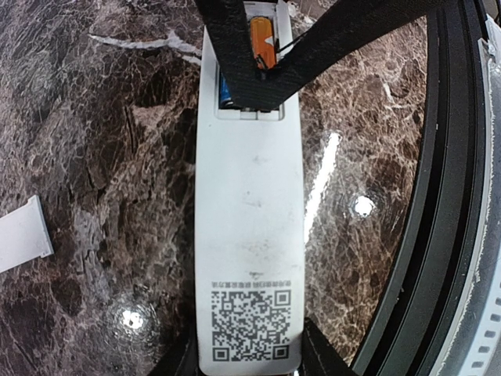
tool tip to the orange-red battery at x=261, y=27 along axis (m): 0.050
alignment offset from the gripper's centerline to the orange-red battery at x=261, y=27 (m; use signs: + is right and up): (0.004, 0.108)
